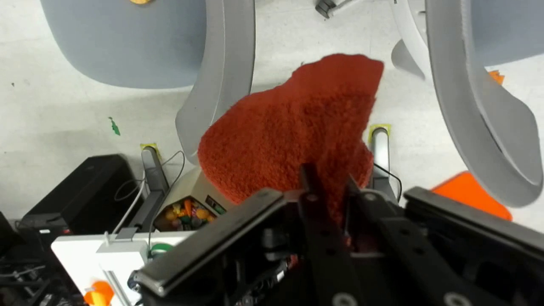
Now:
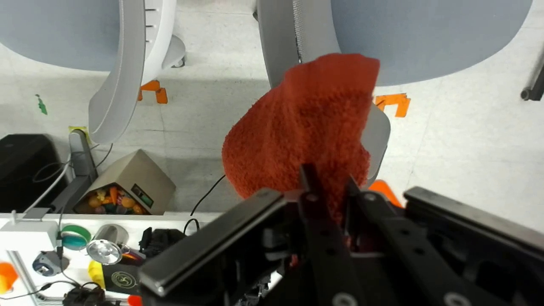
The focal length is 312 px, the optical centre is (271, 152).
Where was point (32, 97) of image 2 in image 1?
[106, 120]
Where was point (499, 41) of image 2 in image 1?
out of view
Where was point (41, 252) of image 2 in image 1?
[134, 271]
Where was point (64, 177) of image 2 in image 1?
[141, 193]
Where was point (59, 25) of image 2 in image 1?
[134, 47]
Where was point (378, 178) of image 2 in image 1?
[463, 171]
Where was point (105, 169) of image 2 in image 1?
[176, 183]
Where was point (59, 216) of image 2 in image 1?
[148, 236]
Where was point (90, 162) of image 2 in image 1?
[162, 176]
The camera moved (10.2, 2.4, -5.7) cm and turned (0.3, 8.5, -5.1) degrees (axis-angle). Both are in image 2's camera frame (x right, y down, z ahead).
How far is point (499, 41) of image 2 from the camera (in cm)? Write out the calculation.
Same point in image 1: out of view, so can't triangulate
Estimated depth ~ 71.4 cm
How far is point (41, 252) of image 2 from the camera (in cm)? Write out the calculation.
Same point in image 1: (134, 271)
Lens distortion: small
With the camera's turn undone = (134, 271) rotated by (-0.3, -8.5, 5.1) degrees = (63, 267)
Parallax in x = 63 - 41 = 22 px
Pixels from centre = 63 - 271 = -208 px
Depth = (focal length * move right - pixels from centre * move ahead) / parallax = (312 * 10.2 - (-208) * (-5.7)) / 22 = (3182.4 - 1185.6) / 22 = 1996.8 / 22 = 90.8 cm
